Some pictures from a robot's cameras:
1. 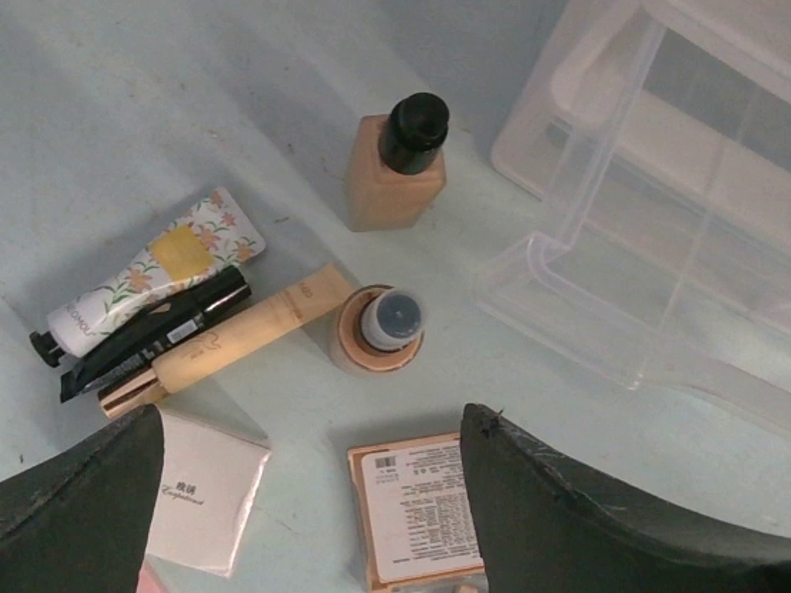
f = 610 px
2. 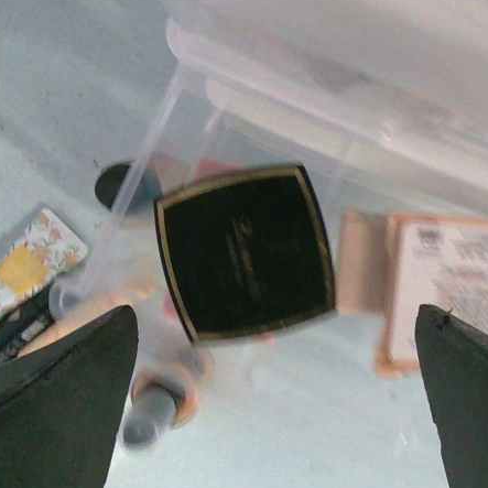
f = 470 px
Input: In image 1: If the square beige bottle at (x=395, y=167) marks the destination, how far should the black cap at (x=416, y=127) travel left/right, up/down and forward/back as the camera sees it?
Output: 0.5 centimetres to the left, 0.8 centimetres down, 2.0 centimetres forward
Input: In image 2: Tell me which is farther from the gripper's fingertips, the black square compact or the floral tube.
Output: the floral tube
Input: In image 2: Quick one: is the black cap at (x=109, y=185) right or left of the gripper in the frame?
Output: left
